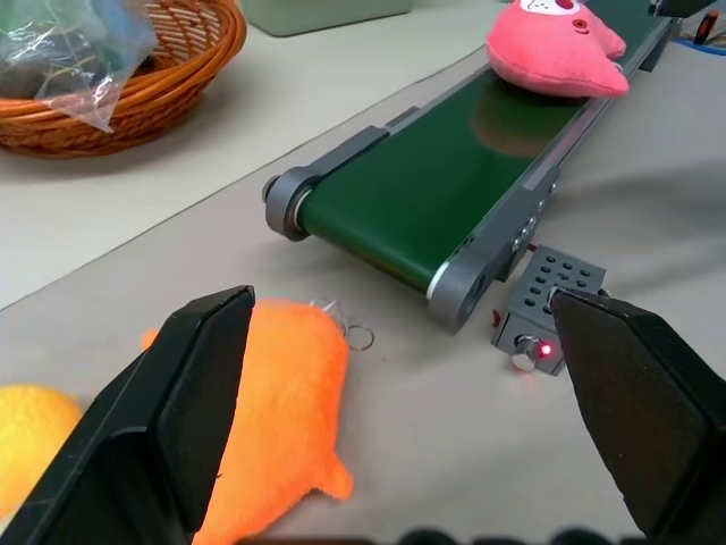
If I'm looking through this camera, how far away is the point at [669, 291]? Tell me briefly.

Roughly 27.6 centimetres.

In terms of distance to the camera, which is greater: the point at [146, 239] or the point at [439, 437]? Tell me briefly.

The point at [146, 239] is more distant.

Tell me: the point at [158, 160] or the point at [212, 35], which is nearer the camera? Tell me briefly.

The point at [158, 160] is in front.

If you measured from the camera, would the point at [155, 245] or the point at [337, 107] be closer? Tell me briefly.

The point at [155, 245] is the nearer one.

Judging from the image, how far is the point at [158, 160] from the point at [146, 239]? Tell me briefly.

Looks like 9.1 centimetres.

